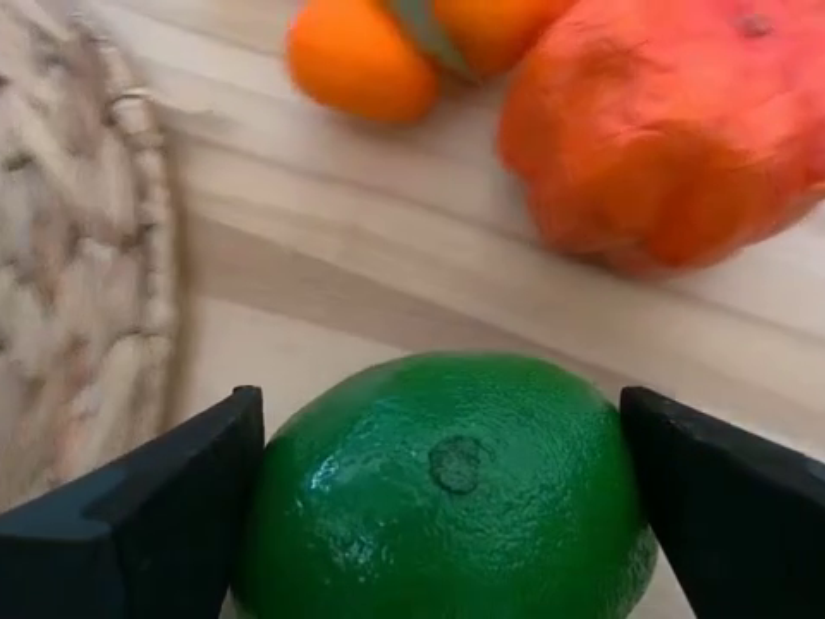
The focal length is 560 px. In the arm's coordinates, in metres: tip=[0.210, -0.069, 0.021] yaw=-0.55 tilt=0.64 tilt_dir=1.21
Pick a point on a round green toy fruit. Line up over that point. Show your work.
Round green toy fruit: pixel (447, 508)
Going straight down, the gripper lands at: (451, 406)
Error right in the image ≈ 0.001 m
Error up in the image ≈ -0.017 m
Image right, in the arm's axes = (cos(yaw), sin(yaw)) = (cos(-0.55), sin(-0.55)) = (0.853, -0.523)
Image up, in the arm's axes = (-sin(yaw), cos(yaw)) = (0.523, 0.853)
Move = error right * image right + error up * image up = 0.001 * (0.853, -0.523) + (-0.017) * (0.523, 0.853) = (-0.008, -0.015) m
Target = tip + move = (0.210, -0.069) + (-0.008, -0.015) = (0.202, -0.084) m
Distance to move = sqrt((-0.008)^2 + (-0.015)^2) = 0.017 m
Already lined up (within 0.02 m)? 0.017 < 0.02, so yes
